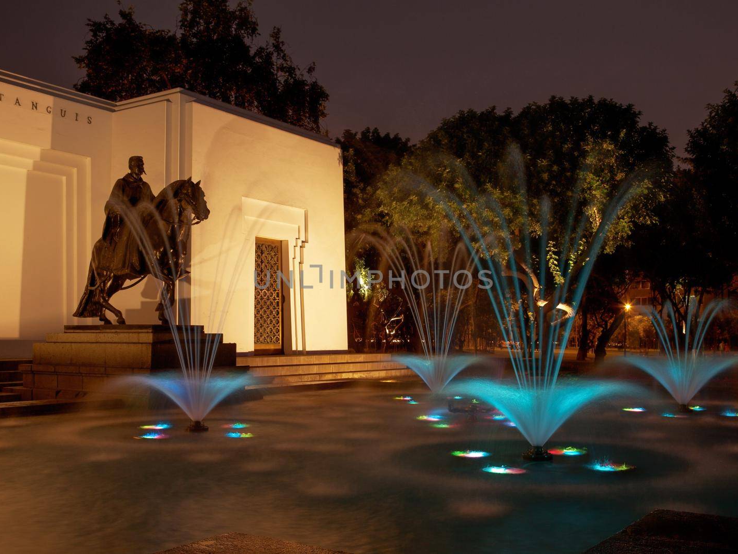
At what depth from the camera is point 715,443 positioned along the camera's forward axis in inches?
288

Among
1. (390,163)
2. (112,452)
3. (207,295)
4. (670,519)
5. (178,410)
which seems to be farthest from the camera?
(390,163)

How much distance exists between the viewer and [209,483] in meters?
5.36

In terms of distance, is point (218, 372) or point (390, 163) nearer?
point (218, 372)

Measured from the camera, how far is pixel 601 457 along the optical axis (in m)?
6.49

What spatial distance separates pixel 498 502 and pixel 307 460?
211 centimetres

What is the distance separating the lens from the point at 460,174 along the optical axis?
767 inches

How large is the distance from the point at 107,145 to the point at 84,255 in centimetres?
279

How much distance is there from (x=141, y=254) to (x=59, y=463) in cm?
610

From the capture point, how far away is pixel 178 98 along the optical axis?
666 inches

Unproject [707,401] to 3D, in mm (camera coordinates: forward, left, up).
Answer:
(12231, -5736, -2099)

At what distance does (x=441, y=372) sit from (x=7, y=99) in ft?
38.5

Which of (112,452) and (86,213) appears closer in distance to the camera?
(112,452)

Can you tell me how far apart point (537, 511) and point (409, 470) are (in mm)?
1574

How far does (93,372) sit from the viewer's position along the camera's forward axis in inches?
451

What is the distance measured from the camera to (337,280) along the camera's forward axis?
2052 centimetres

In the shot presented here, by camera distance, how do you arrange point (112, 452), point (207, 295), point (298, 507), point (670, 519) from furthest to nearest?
point (207, 295), point (112, 452), point (298, 507), point (670, 519)

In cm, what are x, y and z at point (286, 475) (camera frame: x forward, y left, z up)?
(567, 65, -155)

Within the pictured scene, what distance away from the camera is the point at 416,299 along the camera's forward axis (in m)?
31.1

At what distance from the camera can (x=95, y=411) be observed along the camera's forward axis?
10.1 metres

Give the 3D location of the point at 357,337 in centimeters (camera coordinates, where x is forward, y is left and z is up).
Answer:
(3022, 50, -254)

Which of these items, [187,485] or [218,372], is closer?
[187,485]

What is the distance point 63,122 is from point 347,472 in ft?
44.9
